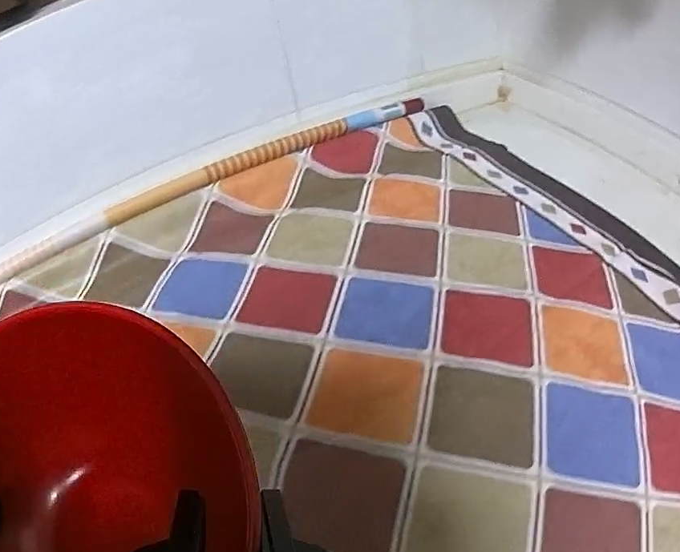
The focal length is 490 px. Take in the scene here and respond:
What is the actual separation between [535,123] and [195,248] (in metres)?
0.453

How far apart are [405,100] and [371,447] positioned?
41.2 cm

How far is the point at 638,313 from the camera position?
1.097 ft

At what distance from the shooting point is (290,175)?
480 millimetres

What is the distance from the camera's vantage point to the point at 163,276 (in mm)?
395

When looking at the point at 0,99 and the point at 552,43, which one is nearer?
the point at 0,99

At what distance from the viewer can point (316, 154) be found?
1.617 ft

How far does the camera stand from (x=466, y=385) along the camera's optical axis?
0.295 meters

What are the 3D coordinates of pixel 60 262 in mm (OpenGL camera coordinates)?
(-241, 20, -383)

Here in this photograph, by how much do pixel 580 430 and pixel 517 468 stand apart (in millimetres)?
51

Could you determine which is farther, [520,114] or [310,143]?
[520,114]

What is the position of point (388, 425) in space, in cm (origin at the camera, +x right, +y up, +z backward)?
(3.0, -8.5, -27.7)

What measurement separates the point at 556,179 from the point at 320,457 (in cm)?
38.1

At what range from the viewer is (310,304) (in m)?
0.359

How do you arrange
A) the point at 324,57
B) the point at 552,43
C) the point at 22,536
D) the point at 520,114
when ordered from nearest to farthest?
1. the point at 22,536
2. the point at 324,57
3. the point at 552,43
4. the point at 520,114

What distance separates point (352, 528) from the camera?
0.230 m

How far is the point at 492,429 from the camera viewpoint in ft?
0.888

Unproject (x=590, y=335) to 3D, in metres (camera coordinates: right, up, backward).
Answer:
(0.181, -0.033, -0.320)

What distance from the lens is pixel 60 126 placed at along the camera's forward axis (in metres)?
0.362

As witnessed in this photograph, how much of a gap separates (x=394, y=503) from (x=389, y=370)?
90 millimetres

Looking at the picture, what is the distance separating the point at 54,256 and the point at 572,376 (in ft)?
1.375

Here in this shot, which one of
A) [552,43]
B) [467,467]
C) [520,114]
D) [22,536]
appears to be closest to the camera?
[22,536]

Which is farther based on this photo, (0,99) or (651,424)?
(0,99)
